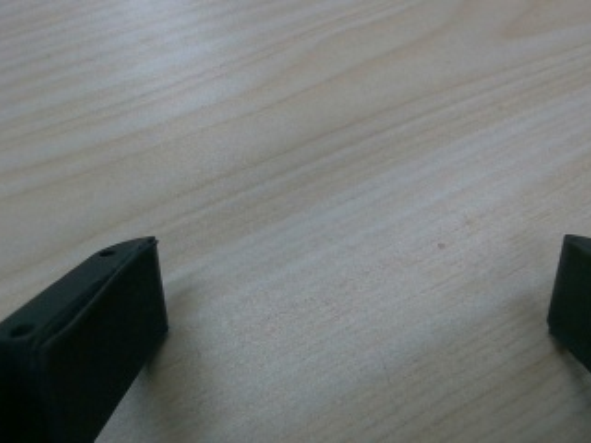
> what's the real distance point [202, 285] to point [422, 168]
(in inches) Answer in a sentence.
The real-world distance between point [202, 285] and point [422, 168] is approximately 3.5 inches.
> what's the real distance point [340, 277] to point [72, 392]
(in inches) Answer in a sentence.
The real-world distance between point [340, 277] and point [72, 392] is approximately 3.2 inches.
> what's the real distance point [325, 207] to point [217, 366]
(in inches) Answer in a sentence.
The real-world distance between point [325, 207] and point [217, 366] is approximately 2.5 inches.
